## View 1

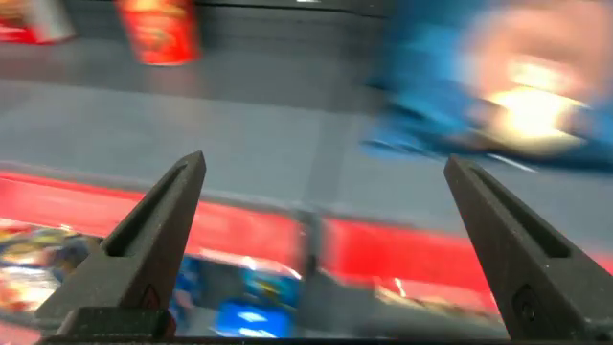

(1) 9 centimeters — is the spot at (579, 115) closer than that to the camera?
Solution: No.
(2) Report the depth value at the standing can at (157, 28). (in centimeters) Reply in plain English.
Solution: 37.4 centimeters, roughly.
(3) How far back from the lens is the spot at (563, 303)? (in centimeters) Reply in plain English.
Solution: Close to 6.5 centimeters.
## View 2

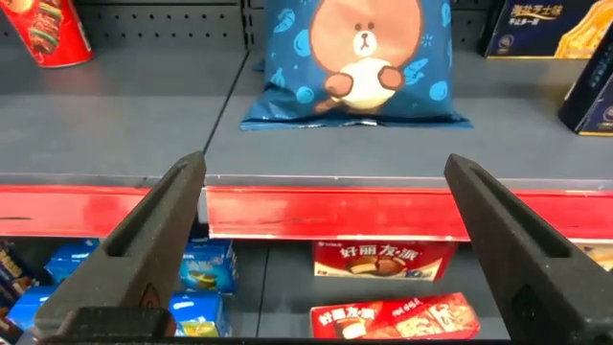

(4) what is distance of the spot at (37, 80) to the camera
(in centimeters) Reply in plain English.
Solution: 37.2 centimeters or so.
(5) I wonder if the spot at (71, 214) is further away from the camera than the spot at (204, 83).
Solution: No.
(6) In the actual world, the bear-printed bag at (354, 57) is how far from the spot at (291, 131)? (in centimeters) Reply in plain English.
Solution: The distance is about 8.2 centimeters.
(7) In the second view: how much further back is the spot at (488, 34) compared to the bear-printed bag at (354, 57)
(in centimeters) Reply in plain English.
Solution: That's about 17.1 centimeters.
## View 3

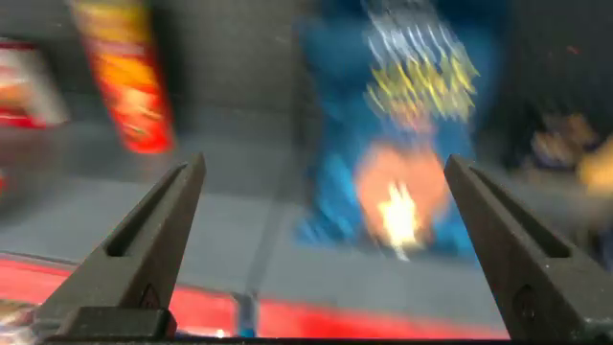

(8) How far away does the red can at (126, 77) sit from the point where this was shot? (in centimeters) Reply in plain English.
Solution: Maybe 42.0 centimeters.
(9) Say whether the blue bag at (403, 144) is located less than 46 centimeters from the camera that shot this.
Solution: Yes.
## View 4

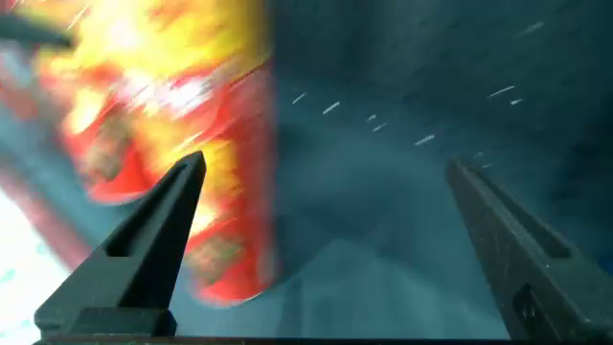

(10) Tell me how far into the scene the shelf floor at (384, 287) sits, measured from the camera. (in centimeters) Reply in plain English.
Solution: I'd say 25.2 centimeters.
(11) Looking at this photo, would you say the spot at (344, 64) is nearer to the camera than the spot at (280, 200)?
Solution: No.
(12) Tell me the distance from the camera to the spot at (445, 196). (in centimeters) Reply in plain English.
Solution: 34.7 centimeters, roughly.
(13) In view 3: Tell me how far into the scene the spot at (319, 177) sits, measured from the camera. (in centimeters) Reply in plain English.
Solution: About 34.3 centimeters.
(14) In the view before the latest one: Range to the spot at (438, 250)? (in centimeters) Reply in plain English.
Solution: I'd estimate 31.0 centimeters.
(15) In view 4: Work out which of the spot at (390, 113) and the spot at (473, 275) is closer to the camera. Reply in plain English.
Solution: I'd say the spot at (473, 275).
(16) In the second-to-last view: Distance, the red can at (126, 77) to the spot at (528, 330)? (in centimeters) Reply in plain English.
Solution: Straight line: 48.4 centimeters.
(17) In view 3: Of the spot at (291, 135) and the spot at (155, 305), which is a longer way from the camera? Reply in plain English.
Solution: The farther one is the spot at (291, 135).
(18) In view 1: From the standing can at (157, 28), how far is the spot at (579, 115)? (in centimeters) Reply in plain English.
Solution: That's roughly 41.8 centimeters.
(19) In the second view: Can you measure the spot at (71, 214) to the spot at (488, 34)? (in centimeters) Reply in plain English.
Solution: My estimate is 50.8 centimeters.
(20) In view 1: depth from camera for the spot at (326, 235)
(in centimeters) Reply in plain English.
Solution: Close to 20.7 centimeters.
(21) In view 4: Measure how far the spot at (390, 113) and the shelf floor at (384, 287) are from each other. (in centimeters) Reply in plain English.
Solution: approx 21.9 centimeters
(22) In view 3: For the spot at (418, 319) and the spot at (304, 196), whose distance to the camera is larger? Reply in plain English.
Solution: The spot at (304, 196) sits farther back.
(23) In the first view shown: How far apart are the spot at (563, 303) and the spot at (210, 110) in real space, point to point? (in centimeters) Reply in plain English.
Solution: Roughly 30.4 centimeters.
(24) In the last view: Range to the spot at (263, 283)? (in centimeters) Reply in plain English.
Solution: I'd estimate 24.2 centimeters.
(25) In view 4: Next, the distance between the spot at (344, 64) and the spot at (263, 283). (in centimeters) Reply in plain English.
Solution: Straight line: 27.8 centimeters.
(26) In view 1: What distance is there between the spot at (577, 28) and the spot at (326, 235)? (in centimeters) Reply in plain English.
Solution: I'd say 19.7 centimeters.
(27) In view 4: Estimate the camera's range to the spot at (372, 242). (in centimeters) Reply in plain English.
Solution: That's 28.9 centimeters.
